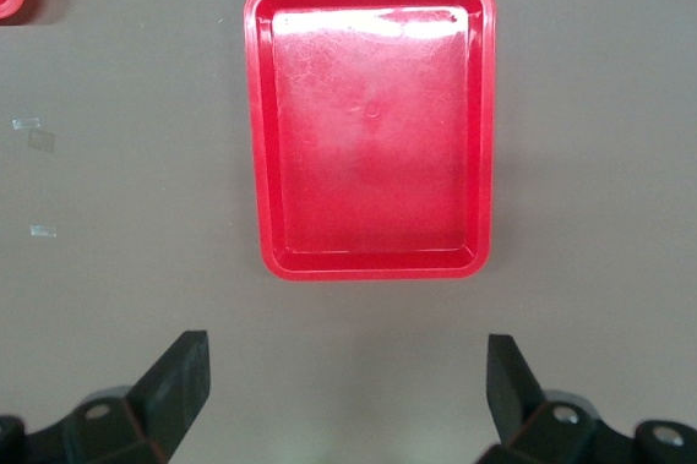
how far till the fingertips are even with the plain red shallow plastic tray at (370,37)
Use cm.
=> 38.5 cm
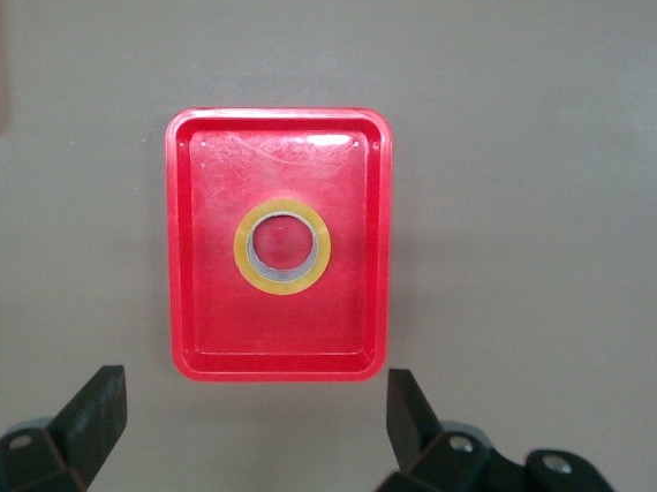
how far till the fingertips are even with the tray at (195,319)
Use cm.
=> 39.7 cm
